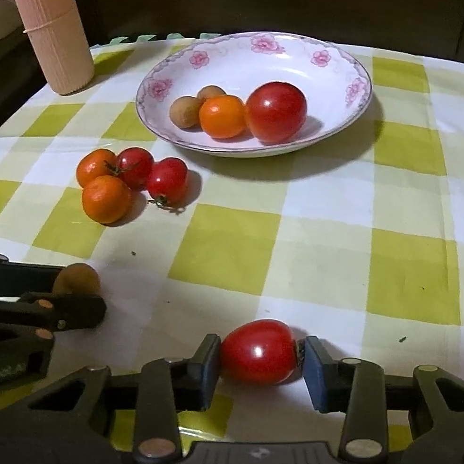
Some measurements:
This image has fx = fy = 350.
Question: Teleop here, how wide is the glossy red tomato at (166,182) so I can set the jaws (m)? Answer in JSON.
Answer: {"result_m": 0.026}

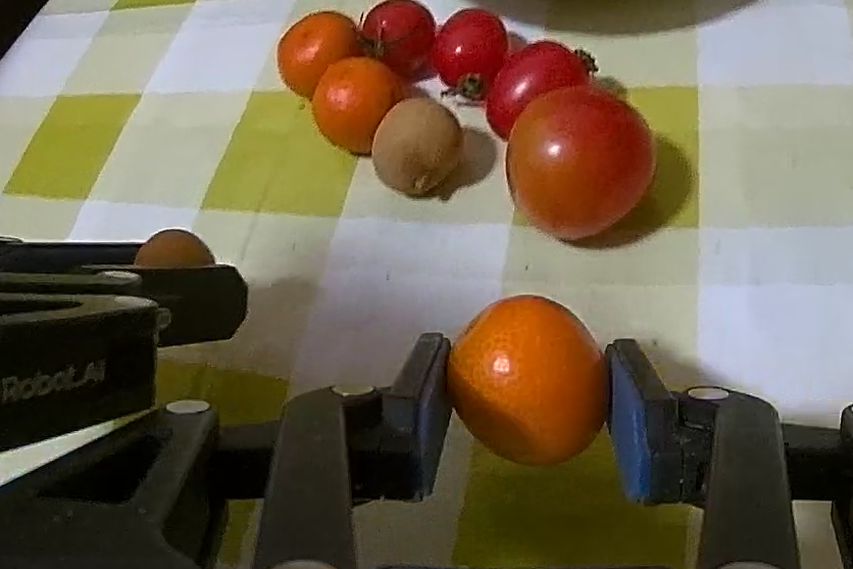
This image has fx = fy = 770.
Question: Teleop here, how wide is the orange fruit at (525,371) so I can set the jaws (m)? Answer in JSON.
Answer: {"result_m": 0.030}

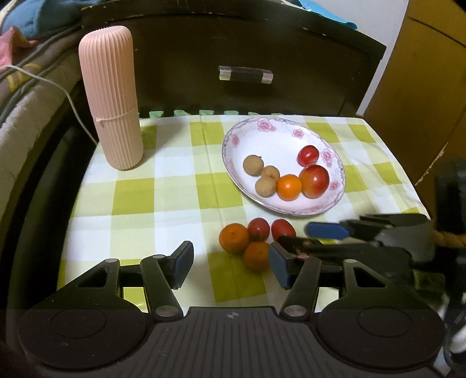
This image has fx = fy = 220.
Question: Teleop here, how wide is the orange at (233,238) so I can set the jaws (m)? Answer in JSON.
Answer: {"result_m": 0.030}

